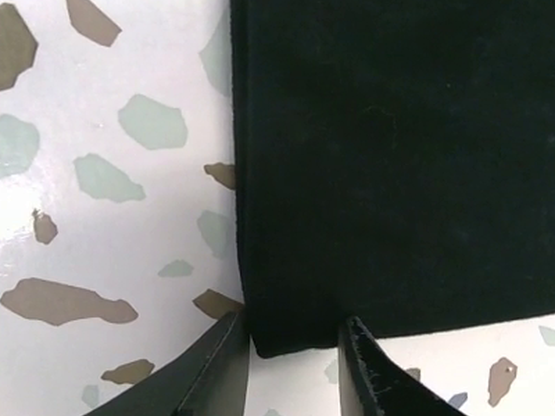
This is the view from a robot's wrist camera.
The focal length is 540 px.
### Next, the distance between the spot at pixel (128,415) and the spot at pixel (11,61). In centimetres, please. Spell it out.
eight centimetres

### What distance separates the spot at pixel (218,221) from the camera (centimetres)? Spell it out.
fourteen centimetres

### Which is farther away in this picture, the spot at pixel (551,24) or the spot at pixel (128,415)?
the spot at pixel (551,24)

### Give me the range from the camera to the spot at pixel (11,61). In centimetres, please. Spell it out.
twelve centimetres

### the depth at the spot at pixel (362,240) (centimetres)? Spell it out.
fourteen centimetres

### Depth estimate for the spot at pixel (267,333), please. In centimetres, please. Spell it out.
fifteen centimetres

